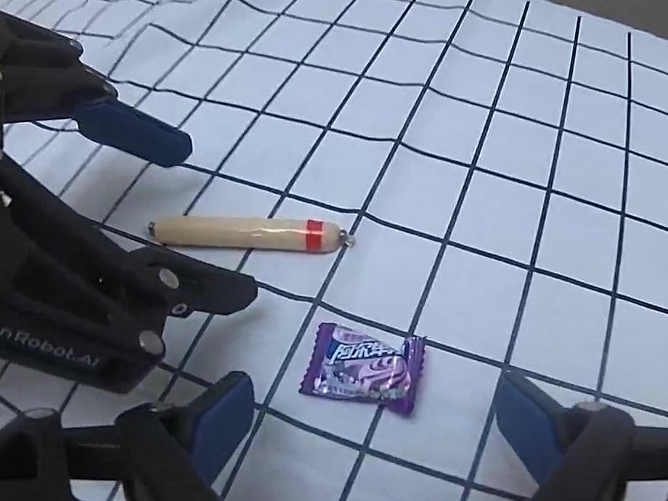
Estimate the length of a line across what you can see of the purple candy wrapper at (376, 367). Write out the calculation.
Physical size ≈ 4.1 cm
Opposite edges: (312, 354), (420, 377)
Size in the image = √((420 − 312)² + (377 − 354)²) = 110 px
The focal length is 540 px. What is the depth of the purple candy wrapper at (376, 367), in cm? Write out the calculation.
Depth = focal length × physical size / size in the image = 540 × 4.1 / 110 = 20.1 cm
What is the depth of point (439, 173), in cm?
25.7
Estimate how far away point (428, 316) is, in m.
0.21
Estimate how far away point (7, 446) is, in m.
0.07
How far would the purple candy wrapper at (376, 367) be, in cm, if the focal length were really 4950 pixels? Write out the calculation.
Depth = focal length × physical size / size in the image = 4950 × 4.1 / 110 = 184.5 cm
